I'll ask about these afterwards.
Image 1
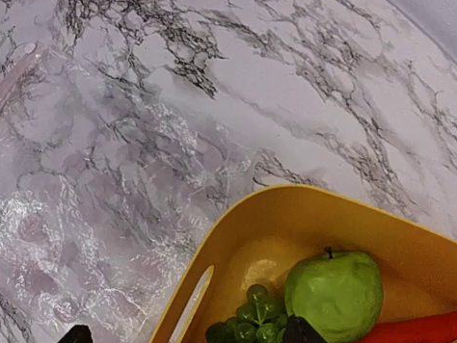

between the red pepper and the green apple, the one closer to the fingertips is the green apple.
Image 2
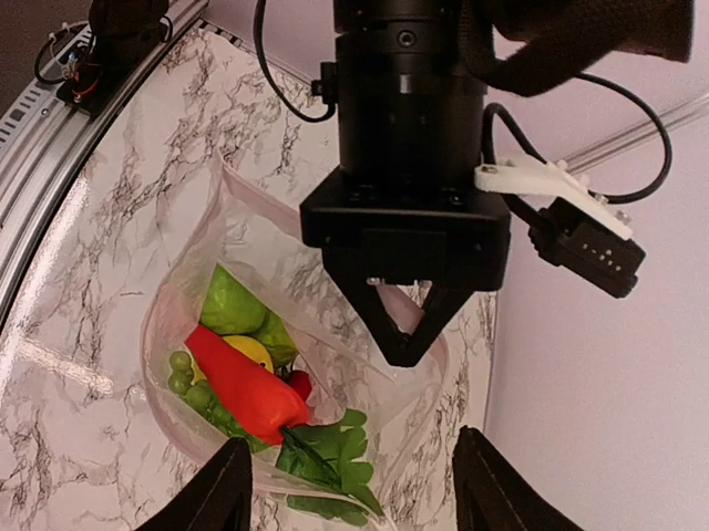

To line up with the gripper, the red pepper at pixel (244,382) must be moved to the right in this image.
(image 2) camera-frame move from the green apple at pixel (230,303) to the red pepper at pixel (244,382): 3.3 cm right, 4.6 cm down and 8.3 cm back
